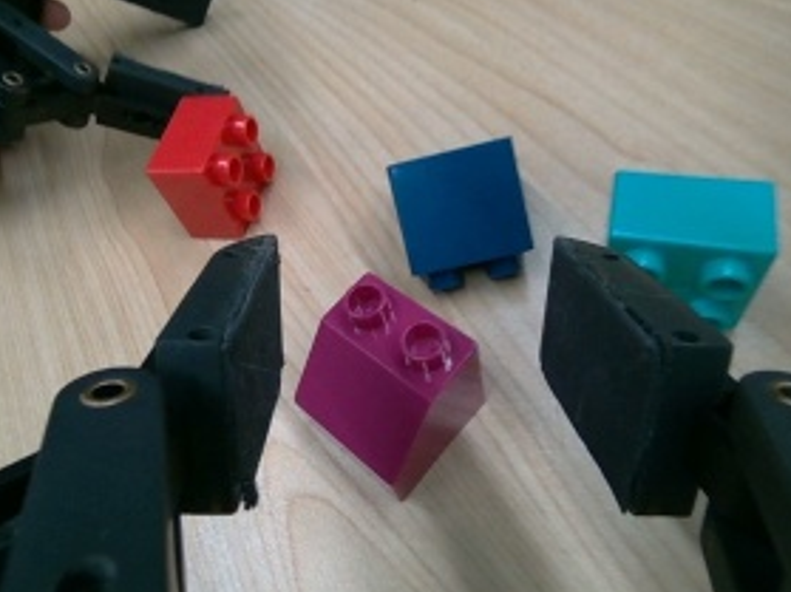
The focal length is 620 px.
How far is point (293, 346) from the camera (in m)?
0.168
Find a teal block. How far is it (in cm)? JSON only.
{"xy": [693, 228], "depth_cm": 12.6}
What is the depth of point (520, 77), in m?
0.208
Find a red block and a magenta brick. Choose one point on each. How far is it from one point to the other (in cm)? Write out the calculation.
Red block: pixel (208, 171), depth ≈ 17.1 cm
Magenta brick: pixel (389, 392), depth ≈ 12.6 cm
Offset in the image plane ≈ 7.1 cm
Depth offset = 17.1 - 12.6 = 4.5 cm
Straight-line distance = √(offset in the image plane² + depth offset²) = √(7.1² + 4.5²) = 8.4 cm
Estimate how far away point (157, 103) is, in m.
0.199
